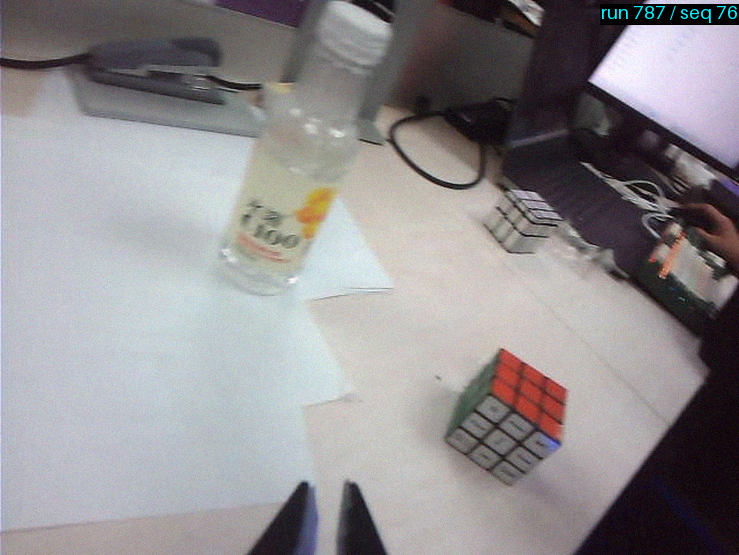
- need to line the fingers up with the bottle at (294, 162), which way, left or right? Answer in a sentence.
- I'm going with left.
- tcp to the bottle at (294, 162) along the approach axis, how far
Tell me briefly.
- 10.1 in forward.
